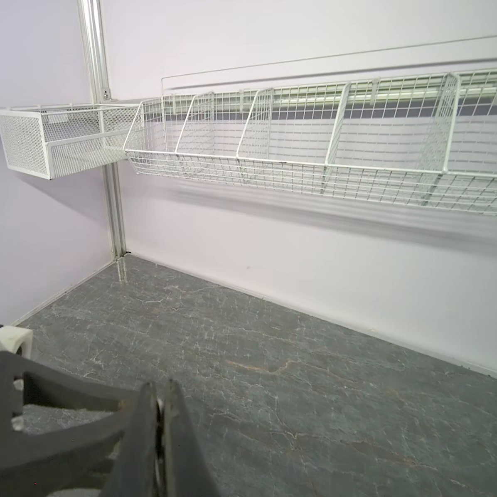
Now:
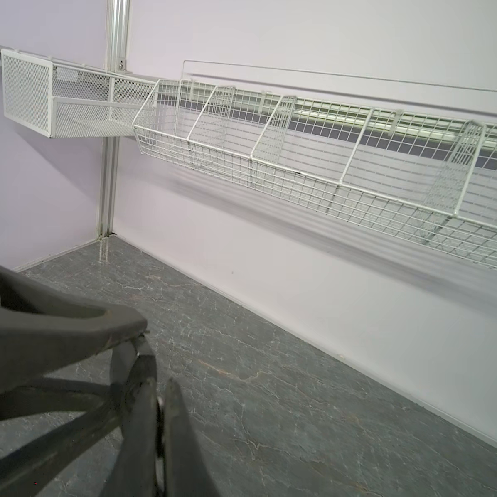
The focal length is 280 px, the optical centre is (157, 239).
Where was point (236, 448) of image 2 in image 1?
[274, 440]
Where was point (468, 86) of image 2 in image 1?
[439, 40]
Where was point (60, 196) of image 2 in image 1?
[71, 228]
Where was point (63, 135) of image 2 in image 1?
[63, 174]
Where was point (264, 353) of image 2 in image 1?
[291, 342]
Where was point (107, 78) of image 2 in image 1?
[95, 112]
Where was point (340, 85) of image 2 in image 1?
[313, 67]
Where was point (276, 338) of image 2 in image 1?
[301, 324]
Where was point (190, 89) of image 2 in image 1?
[173, 103]
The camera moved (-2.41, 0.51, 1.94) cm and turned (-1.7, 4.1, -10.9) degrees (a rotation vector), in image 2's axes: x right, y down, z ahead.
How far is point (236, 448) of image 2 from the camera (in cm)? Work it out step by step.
In image 1: (274, 440)
Lens distortion: small, but non-square pixels can throw off triangulation
Depth ~ 35.8 cm
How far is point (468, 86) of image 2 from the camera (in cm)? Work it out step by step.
In image 1: (439, 40)
Lens distortion: small, but non-square pixels can throw off triangulation
Depth ~ 35.0 cm
